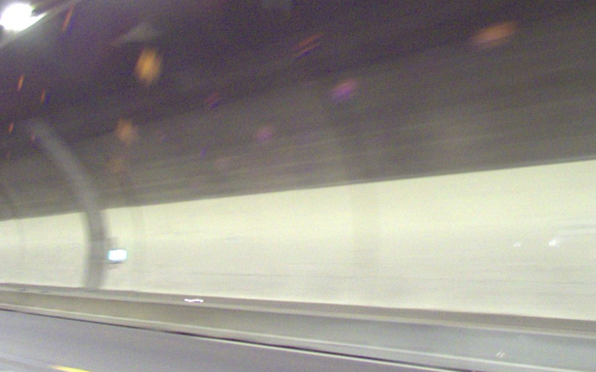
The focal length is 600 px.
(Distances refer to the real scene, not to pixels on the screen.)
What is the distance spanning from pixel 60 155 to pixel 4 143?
11.0 ft

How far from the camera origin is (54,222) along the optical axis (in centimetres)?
2564

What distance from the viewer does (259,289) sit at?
16719 mm

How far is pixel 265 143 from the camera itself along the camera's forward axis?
53.4 feet

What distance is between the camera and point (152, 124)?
60.4ft

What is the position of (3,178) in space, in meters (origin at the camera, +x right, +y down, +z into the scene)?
(-13.24, -0.31, 26.97)

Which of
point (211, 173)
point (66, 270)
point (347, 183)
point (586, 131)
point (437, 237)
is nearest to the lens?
point (586, 131)

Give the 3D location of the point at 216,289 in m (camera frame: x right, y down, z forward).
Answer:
(-2.48, 3.05, 17.94)

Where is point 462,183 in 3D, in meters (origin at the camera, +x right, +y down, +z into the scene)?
(3.59, -0.04, 13.05)

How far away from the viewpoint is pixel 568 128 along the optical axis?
449 inches

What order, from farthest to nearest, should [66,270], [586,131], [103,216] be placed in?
[66,270] > [103,216] > [586,131]

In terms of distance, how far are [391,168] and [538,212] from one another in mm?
3505

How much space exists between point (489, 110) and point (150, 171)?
38.7 feet

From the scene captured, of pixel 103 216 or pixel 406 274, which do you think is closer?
pixel 406 274

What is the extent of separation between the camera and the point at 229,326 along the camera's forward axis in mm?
9790

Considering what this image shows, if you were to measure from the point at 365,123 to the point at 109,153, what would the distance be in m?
10.5

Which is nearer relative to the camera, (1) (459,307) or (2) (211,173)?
(1) (459,307)

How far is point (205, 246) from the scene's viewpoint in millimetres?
18858

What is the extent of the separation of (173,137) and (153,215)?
363 cm

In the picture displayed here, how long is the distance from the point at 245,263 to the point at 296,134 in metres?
4.33

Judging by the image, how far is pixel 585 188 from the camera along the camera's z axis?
11.5 m

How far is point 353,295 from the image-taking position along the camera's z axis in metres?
14.6
